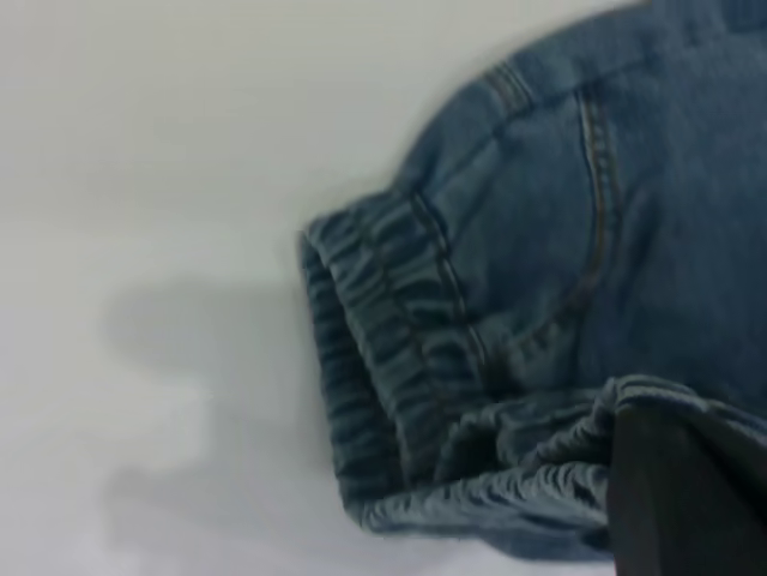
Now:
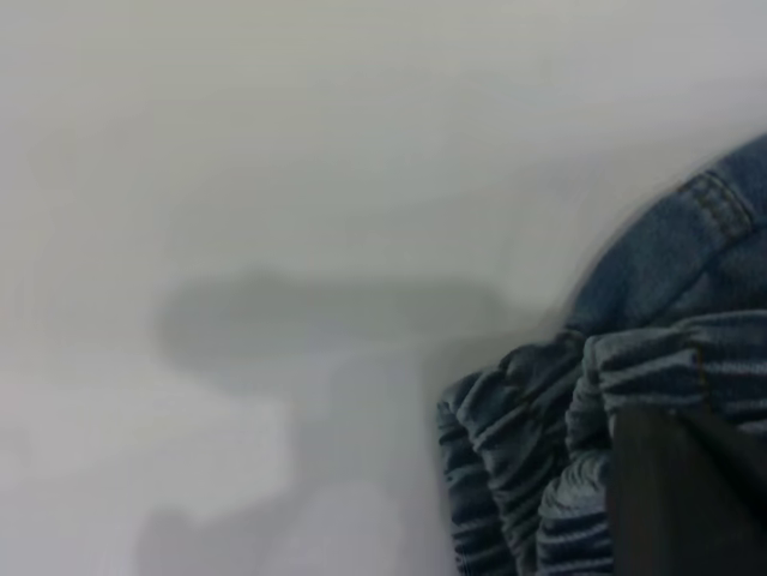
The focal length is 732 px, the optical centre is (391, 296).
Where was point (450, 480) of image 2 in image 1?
[309, 293]
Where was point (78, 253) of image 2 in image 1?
[13, 128]
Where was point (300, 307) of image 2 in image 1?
[191, 170]
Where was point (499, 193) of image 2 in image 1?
[345, 84]
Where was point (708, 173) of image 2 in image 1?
[502, 64]
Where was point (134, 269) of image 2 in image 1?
[58, 140]
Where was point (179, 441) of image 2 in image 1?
[100, 270]
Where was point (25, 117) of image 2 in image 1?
out of view
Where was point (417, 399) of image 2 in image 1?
[286, 239]
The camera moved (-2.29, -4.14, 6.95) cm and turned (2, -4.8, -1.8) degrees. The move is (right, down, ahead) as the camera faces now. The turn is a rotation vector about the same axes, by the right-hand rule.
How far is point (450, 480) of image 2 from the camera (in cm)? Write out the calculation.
Same point in image 1: (309, 293)
Lens distortion: small
With the camera's turn undone = (309, 293) rotated by (-2, 4.8, 1.8) degrees = (370, 317)
Shift in y = 317 − 480 = -163 px
Pixels from centre = 317 − 296 = 21 px
Depth = (focal length × move down − pixels from centre × move ahead) ÷ shift = (732 × (-4.14) − 21 × 6.95) ÷ (-163) = (-3030.48 − 145.95) ÷ (-163) = -3176.43 ÷ (-163) = 19.5 cm
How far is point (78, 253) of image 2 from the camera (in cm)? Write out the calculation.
Same point in image 1: (13, 128)
Lens distortion: small
With the camera's turn undone = (13, 128) rotated by (-2, 4.8, 1.8) degrees = (95, 150)
Shift in y = 150 − 253 = -103 px
Pixels from centre = 150 − 296 = -146 px
Depth = (focal length × move down − pixels from centre × move ahead) ÷ shift = (732 × (-4.14) − (-146) × 6.95) ÷ (-103) = (-3030.48 − (-1014.7)) ÷ (-103) = -2015.78 ÷ (-103) = 19.6 cm
